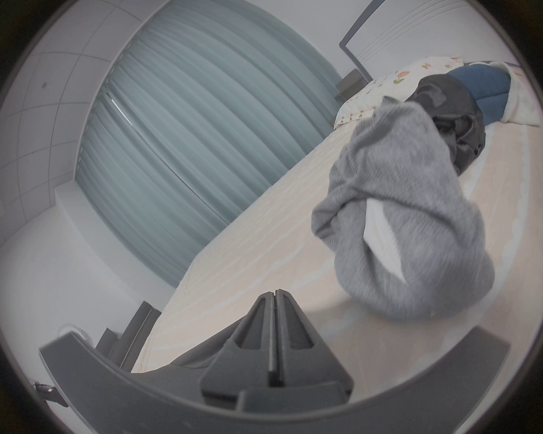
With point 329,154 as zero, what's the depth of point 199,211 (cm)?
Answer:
84.8 cm
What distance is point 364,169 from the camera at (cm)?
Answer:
12.5 cm
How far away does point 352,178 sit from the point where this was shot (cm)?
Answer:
14.7 cm
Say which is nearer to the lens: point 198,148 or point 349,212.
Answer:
Point 349,212
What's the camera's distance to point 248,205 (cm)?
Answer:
135.2 cm
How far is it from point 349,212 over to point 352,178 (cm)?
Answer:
4.1 cm
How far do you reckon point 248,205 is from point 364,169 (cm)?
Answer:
126.5 cm
